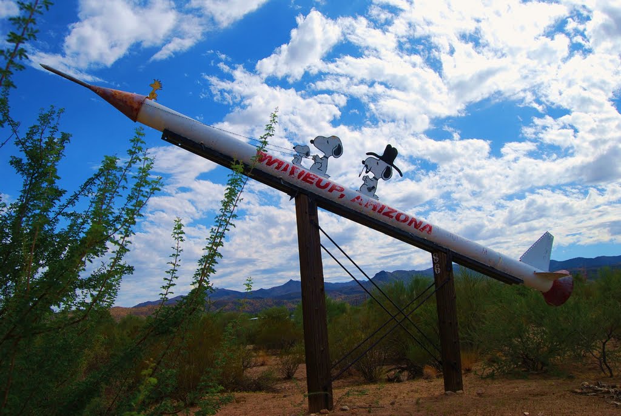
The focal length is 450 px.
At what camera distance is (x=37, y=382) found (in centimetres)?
249

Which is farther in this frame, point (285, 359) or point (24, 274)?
point (285, 359)

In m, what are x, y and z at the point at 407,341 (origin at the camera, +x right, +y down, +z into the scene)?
(2.64, 3.62, 12.23)

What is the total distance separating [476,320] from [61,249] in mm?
11960

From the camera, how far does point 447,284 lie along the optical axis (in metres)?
8.45

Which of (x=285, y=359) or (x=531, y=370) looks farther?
(x=285, y=359)

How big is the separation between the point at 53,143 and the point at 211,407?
2.07 metres

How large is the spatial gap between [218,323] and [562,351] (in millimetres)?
7259

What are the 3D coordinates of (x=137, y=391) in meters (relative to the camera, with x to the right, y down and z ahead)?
(-1.17, 1.25, 3.06)

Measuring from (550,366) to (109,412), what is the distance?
9.35 meters

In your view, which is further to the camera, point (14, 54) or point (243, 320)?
point (243, 320)

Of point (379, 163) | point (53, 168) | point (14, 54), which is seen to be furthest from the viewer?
point (379, 163)

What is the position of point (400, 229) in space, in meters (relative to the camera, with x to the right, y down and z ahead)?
(1.62, 0.39, 8.10)

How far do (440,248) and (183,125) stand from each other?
202 inches

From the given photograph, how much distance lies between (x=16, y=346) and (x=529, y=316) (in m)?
10.3

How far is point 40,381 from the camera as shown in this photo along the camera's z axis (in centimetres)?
249

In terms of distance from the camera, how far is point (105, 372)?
2637 millimetres

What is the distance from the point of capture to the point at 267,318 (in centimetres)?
1733

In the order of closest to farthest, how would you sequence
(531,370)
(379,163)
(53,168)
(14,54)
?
(14,54) < (53,168) < (379,163) < (531,370)

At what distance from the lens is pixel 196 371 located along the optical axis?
838cm

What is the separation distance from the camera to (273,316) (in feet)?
56.9

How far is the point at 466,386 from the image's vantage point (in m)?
9.11

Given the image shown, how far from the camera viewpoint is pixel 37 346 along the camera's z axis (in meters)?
2.85
